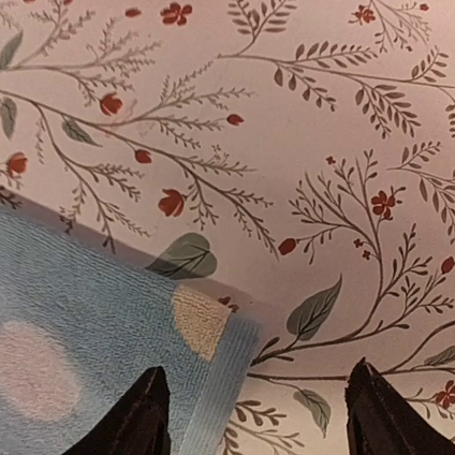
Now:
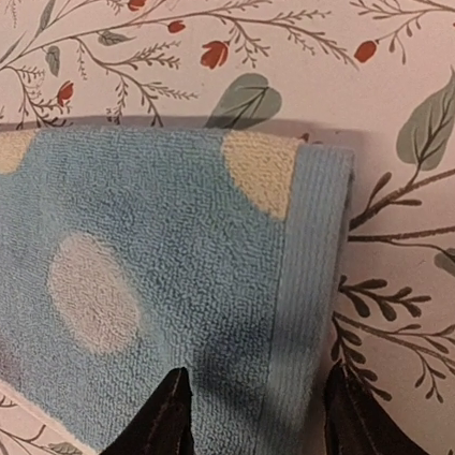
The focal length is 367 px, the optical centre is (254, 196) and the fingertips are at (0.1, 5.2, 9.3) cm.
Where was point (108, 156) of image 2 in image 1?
[68, 267]
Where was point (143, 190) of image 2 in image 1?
[96, 306]
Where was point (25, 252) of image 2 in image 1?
out of view
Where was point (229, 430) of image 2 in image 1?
out of view
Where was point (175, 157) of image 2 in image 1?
[132, 293]
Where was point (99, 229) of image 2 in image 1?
[53, 328]
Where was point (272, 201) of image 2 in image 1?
[202, 346]
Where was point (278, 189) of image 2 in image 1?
[209, 341]
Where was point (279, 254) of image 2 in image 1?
[201, 382]
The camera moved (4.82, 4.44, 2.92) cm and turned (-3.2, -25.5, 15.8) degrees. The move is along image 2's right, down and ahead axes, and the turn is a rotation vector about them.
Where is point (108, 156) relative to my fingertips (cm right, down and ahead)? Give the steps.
Match in image 1: (68, 267)
Lens distortion: noticeable, but triangulation still works here
With the camera's turn undone = (68, 267) rotated by (3.2, 25.5, -15.8) degrees = (264, 262)
Shift in x = 264 - 108 = 156 px
Pixels from centre = 264 - 254 = 10 px
Depth = (focal length * move right - pixels from centre * move ahead) / shift = (367 * 4.82 - 10 * 2.92) / 156 = (1768.94 - 29.2) / 156 = 1739.74 / 156 = 11.2 cm
Right of the camera ~ -4.7 cm
Down from the camera ~ -1.3 cm
Offset = (right, down, depth) - fingertips = (-4.7, -1.3, 11.2) - (0.1, 5.2, 9.3) = (-4.8, -6.5, 1.9) cm
Between the fingers? no
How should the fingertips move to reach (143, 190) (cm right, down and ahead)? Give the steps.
Match in image 1: (96, 306)
Lens distortion: noticeable, but triangulation still works here
With the camera's turn undone = (96, 306) rotated by (3.2, 25.5, -15.8) degrees = (297, 292)
Shift in x = 297 - 143 = 154 px
Pixels from centre = 297 - 254 = 43 px
Depth = (focal length * move right - pixels from centre * move ahead) / shift = (367 * 4.82 - 43 * 2.92) / 154 = (1768.94 - 125.56) / 154 = 1643.38 / 154 = 10.7 cm
Right of the camera = (x - centre x) * depth / focal length = (143 - 254) * 10.7 / 367 = -3.2 cm
Down from the camera = (y - centre y) * depth / focal length = (190 - 196) * 10.7 / 367 = -0.2 cm
Offset = (right, down, depth) - fingertips = (-3.2, -0.2, 10.7) - (0.1, 5.2, 9.3) = (-3.3, -5.4, 1.4) cm
Between the fingers? no
